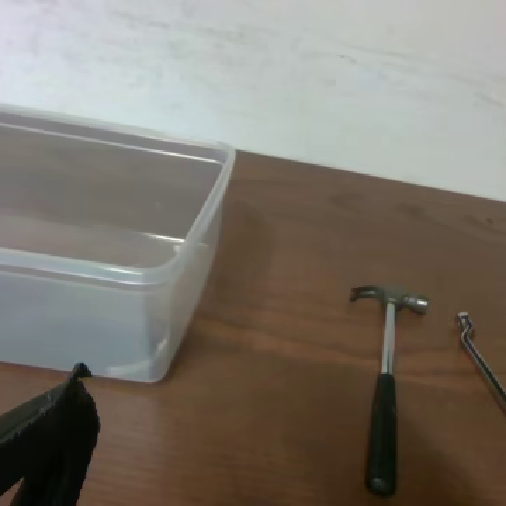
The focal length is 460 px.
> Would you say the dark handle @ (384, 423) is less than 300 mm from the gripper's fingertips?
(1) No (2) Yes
2
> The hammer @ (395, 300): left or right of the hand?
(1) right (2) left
1
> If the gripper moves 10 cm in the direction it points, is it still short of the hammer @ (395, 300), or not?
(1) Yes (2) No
1
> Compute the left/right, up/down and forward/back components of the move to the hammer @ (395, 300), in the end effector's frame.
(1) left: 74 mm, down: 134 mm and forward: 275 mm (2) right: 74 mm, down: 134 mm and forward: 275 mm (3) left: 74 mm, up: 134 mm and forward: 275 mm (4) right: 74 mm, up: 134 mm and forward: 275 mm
2
